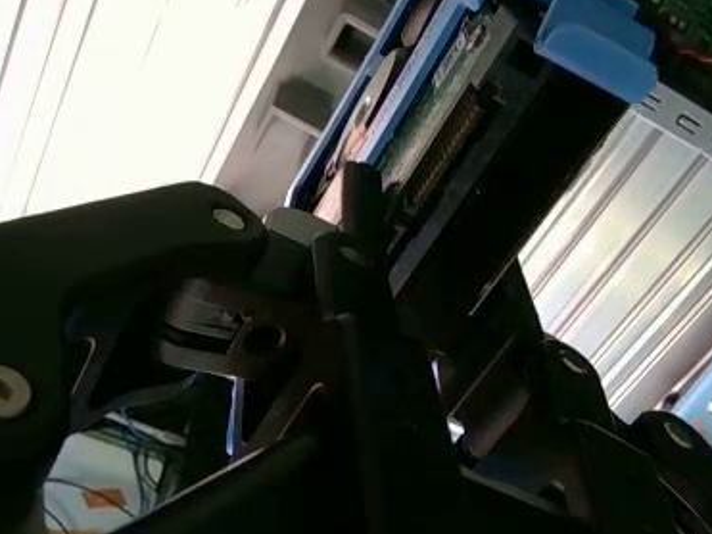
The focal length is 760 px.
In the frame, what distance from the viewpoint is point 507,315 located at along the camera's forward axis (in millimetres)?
135

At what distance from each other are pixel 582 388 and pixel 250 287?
55 mm

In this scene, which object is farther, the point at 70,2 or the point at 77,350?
the point at 70,2

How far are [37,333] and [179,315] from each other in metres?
0.03

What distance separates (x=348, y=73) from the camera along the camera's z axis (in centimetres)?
48.6

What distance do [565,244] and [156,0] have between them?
0.32m

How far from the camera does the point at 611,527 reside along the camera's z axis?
8.6 centimetres

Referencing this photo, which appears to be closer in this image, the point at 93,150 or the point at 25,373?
the point at 25,373

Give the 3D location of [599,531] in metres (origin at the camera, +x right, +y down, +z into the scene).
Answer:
(0.028, 0.030, 0.086)

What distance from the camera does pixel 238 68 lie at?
1.626 ft

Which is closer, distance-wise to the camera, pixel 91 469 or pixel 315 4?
pixel 315 4

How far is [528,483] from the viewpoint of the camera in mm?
108

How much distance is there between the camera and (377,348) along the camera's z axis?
9.6cm

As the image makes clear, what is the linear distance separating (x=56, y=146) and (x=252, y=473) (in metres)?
0.50

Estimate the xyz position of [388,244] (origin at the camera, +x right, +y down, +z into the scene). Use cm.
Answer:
(0.6, -0.4, 13.1)

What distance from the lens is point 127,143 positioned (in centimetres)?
52.3

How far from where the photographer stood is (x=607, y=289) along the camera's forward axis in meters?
0.57

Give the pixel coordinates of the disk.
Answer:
[465,72]
